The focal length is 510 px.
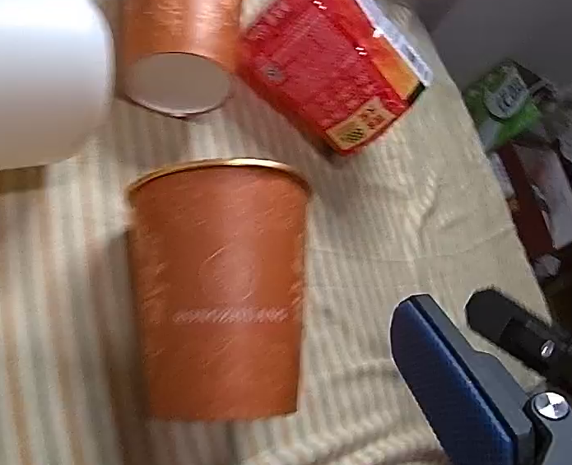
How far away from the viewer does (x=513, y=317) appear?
18.7 cm

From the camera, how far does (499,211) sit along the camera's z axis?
46.1 cm

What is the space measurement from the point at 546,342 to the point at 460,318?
0.172 meters

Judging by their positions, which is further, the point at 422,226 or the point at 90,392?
the point at 422,226

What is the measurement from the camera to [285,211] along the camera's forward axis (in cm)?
17.7

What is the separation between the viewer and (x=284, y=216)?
176mm

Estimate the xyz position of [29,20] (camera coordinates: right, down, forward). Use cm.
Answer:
(-8.0, -6.6, 13.4)

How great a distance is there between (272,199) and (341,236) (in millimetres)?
132

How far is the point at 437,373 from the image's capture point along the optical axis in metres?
0.098

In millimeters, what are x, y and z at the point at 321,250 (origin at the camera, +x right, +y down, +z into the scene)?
(20, 10, 283)

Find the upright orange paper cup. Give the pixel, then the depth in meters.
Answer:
(218, 291), 0.161 meters

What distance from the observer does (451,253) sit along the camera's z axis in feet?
1.210

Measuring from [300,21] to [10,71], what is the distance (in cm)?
16.4

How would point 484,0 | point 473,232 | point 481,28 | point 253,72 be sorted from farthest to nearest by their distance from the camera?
1. point 481,28
2. point 484,0
3. point 473,232
4. point 253,72

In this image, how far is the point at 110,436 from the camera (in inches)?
6.79

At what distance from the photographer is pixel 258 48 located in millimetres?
268

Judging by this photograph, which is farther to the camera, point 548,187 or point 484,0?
point 548,187

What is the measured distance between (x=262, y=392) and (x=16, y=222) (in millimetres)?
114
